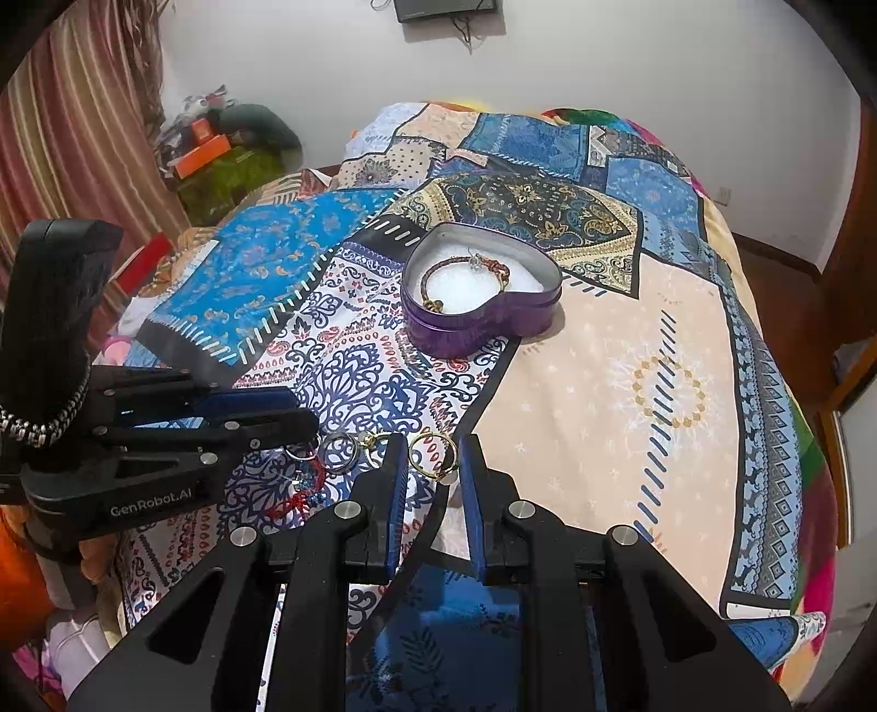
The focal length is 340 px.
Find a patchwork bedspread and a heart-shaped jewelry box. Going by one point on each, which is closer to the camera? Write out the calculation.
Patchwork bedspread: pixel (653, 414), depth ≈ 16.3 cm
Heart-shaped jewelry box: pixel (510, 313), depth ≈ 19.0 cm
Comparison: 16.3 < 19.0
Answer: patchwork bedspread
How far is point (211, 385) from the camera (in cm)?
15.7
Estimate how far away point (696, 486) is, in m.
0.13
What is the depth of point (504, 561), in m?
0.07
